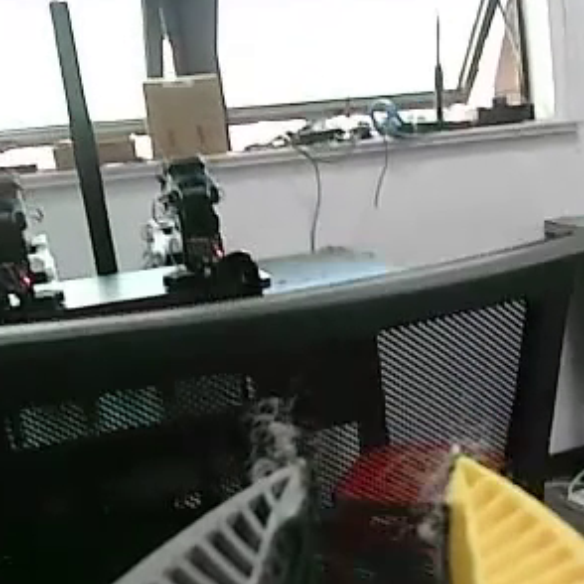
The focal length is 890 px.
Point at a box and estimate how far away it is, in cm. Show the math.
Pixel: (183, 106)
Edges: (148, 120), (225, 112)
Apparent span = √((225 − 148)² + (120 − 112)²) = 77 px
True span ≈ 15.5 cm
Distance from the camera = focal length × true span ÷ apparent span = 890 × 15.5 ÷ 77 = 179.2 cm
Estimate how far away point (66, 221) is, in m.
1.785
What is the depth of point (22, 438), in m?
0.471
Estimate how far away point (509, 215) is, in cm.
210.3
